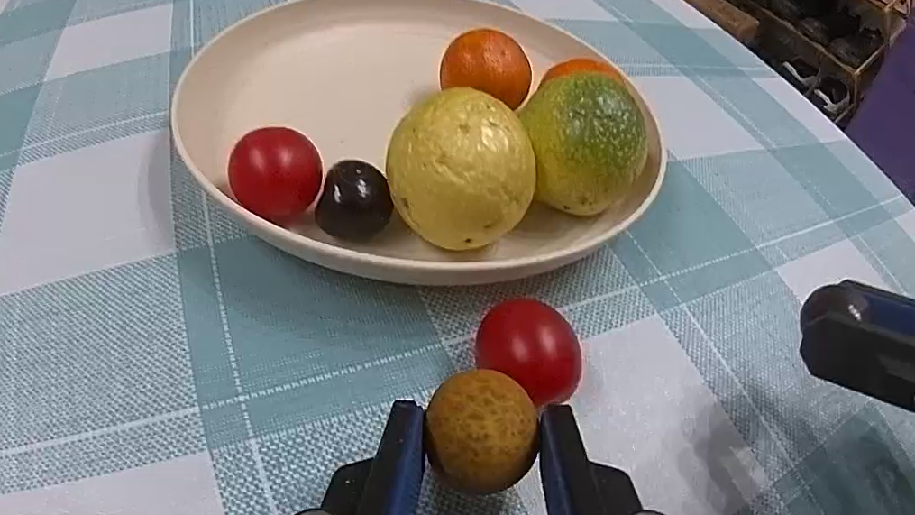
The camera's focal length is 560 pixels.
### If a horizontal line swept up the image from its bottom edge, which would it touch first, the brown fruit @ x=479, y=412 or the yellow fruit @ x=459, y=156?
the brown fruit

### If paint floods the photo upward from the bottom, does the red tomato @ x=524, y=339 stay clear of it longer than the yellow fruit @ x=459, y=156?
no

